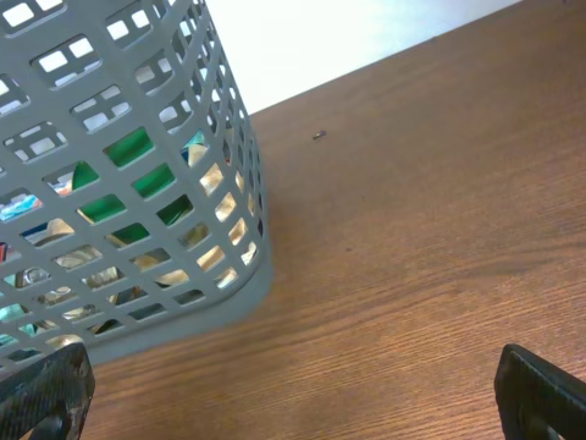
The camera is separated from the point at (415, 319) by 26 centimeters.
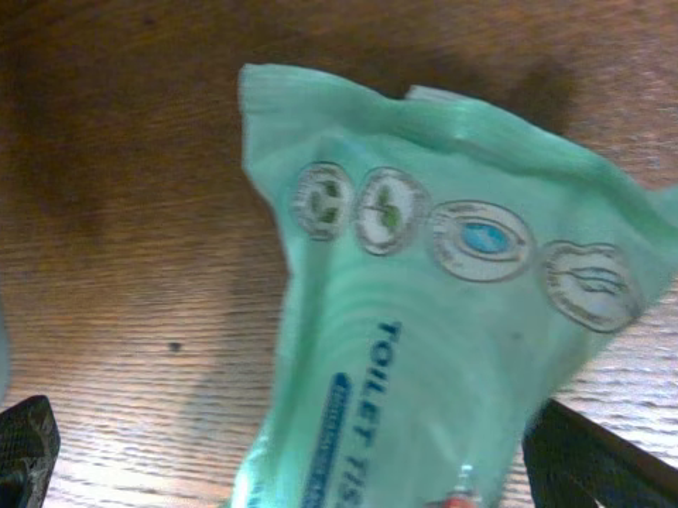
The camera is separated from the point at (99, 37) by 12 centimeters.
